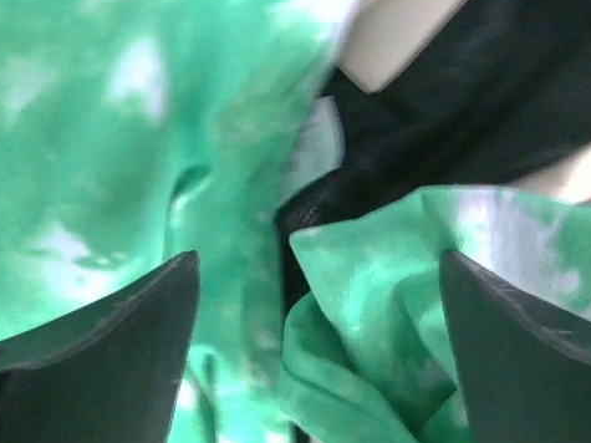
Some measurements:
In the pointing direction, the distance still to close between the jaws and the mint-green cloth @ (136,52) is 8 centimeters.
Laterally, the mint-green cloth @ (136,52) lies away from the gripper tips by 7 centimeters left.
